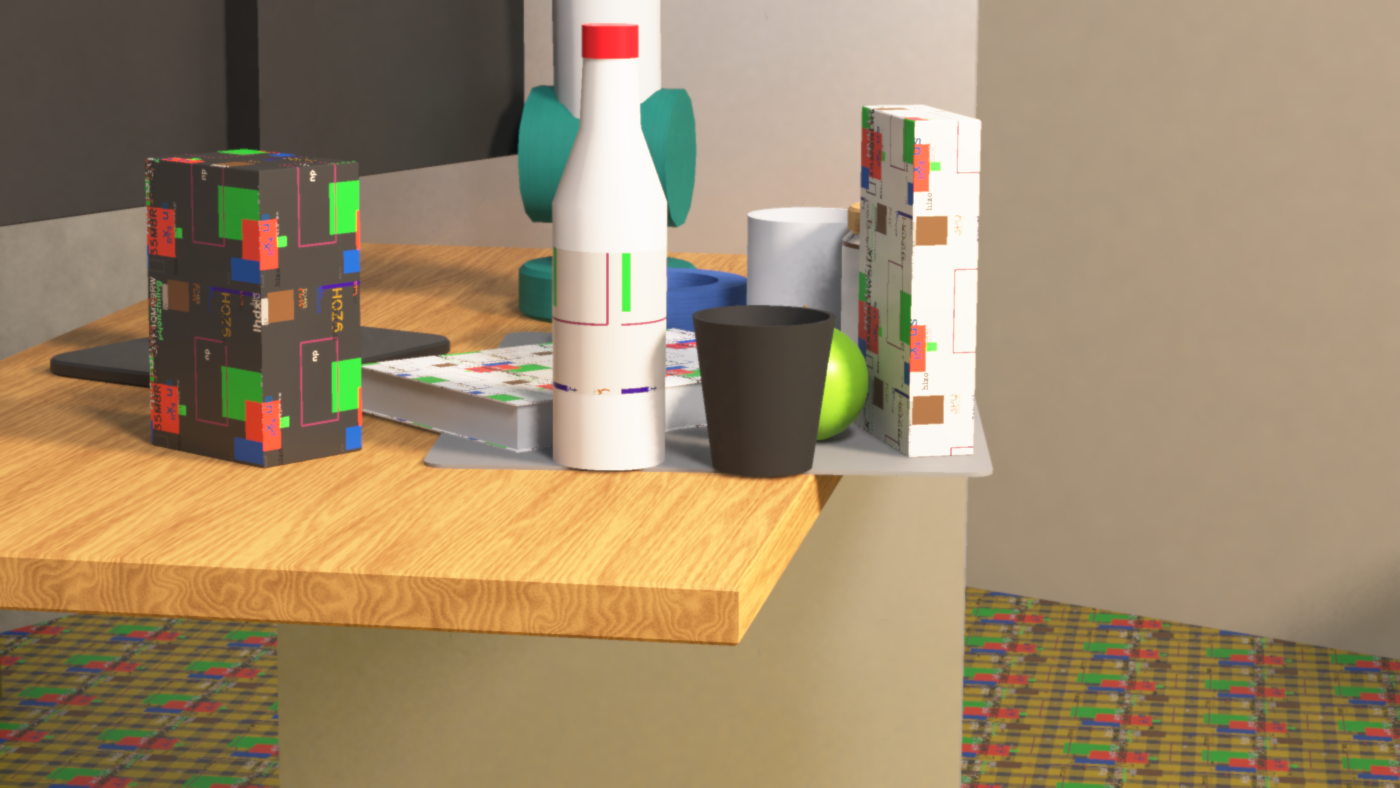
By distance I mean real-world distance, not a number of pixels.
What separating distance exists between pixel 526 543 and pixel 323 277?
0.840ft

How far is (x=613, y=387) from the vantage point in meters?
1.655

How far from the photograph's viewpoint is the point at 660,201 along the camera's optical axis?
1.656 metres

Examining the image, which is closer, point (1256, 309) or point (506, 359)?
point (506, 359)

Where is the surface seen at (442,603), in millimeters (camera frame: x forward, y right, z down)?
(1441, -117, 95)

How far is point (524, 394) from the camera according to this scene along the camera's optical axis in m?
1.732

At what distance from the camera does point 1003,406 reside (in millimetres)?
4885

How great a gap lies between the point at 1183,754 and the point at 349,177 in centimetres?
257.9

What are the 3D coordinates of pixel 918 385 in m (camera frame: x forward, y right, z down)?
(1.695, 0.117, -0.005)

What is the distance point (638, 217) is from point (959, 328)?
18.7cm

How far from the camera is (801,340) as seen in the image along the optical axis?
163.2 centimetres

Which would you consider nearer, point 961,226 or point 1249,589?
point 961,226

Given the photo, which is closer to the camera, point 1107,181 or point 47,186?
point 47,186

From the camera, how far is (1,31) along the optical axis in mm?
1780

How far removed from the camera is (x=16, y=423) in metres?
1.792

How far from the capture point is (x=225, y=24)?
194.1cm

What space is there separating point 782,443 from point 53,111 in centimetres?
48.8
